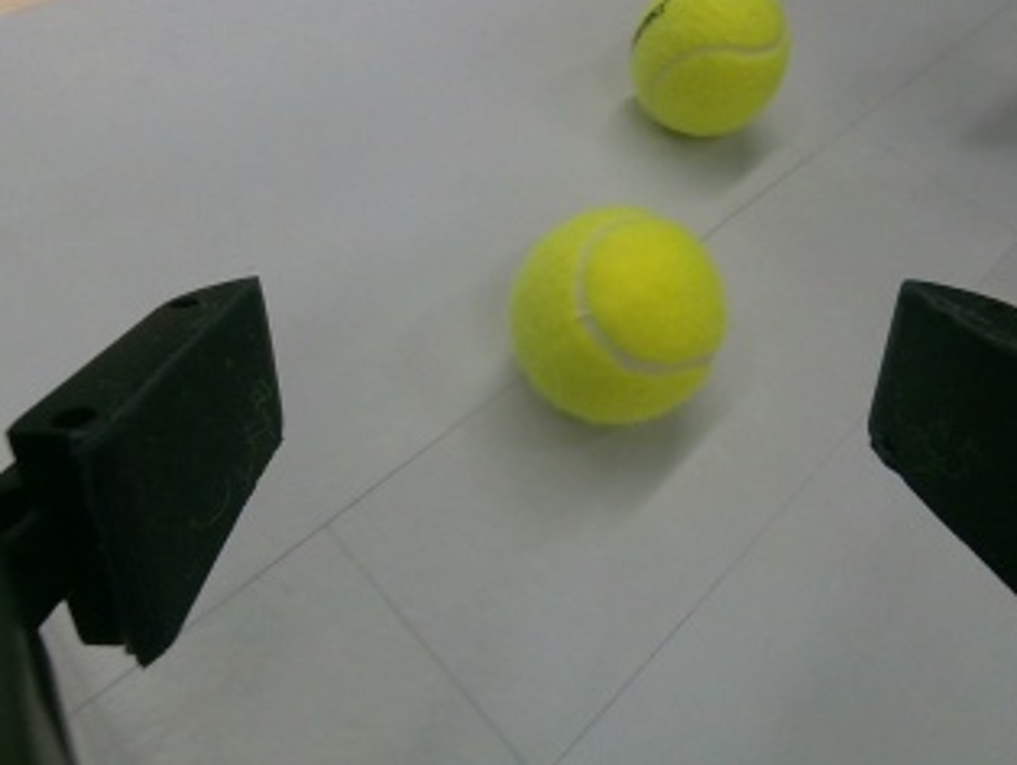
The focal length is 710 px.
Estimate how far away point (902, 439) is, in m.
0.091
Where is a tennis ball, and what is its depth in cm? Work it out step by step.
Position in the image: (620, 306)
Opposite edges: (618, 209), (618, 423)
Size in pixels = 423 − 209 = 214 px
Physical size ≈ 6.2 cm
Distance = focal length × physical size / size in pixels = 710 × 6.2 / 214 = 20.6 cm
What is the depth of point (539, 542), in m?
0.213
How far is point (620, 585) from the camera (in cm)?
20.9
